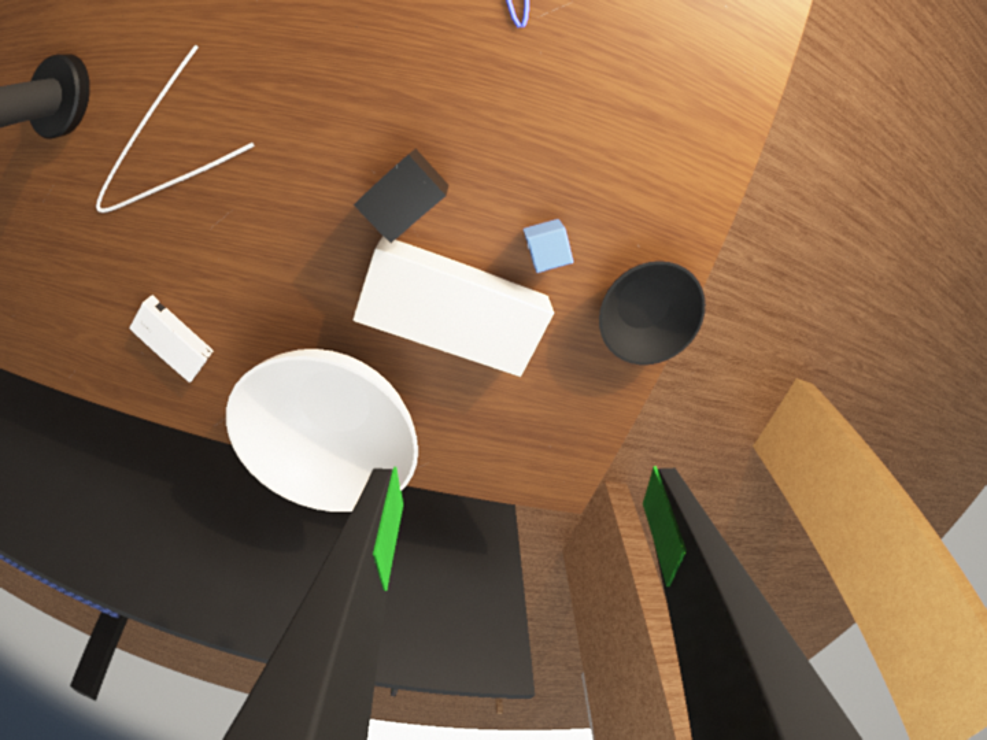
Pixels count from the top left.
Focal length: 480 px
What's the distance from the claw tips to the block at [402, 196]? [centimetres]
approx. 27.1 centimetres
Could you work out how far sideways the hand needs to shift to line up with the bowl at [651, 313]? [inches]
5.7 inches to the right
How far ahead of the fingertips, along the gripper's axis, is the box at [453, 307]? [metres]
approx. 0.271 metres
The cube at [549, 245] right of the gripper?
yes
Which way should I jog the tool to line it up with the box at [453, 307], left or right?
left
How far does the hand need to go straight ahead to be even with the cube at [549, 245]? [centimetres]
approx. 28.1 centimetres
